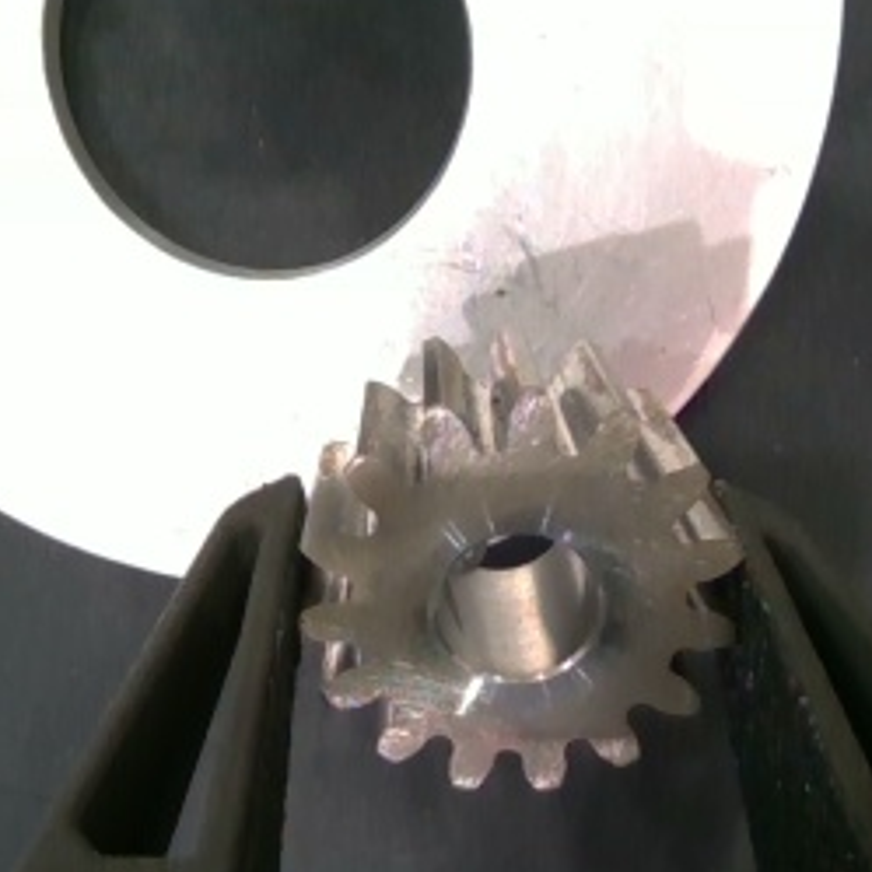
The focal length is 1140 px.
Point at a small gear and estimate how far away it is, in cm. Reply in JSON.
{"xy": [520, 604], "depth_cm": 12.1}
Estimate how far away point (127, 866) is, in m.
0.07
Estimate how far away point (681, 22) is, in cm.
13.5
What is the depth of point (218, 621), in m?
0.10
